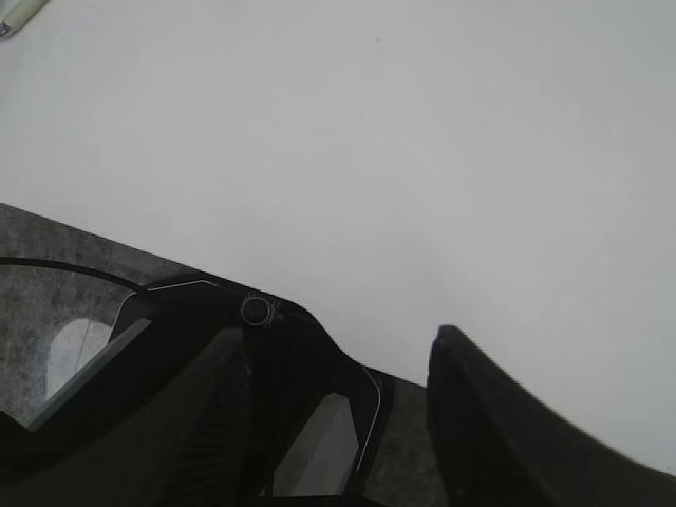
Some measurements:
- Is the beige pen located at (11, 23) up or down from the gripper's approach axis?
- Move the gripper up.
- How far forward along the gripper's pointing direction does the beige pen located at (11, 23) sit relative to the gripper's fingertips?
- Looks like 32.6 centimeters.
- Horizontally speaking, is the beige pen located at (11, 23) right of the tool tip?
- No.
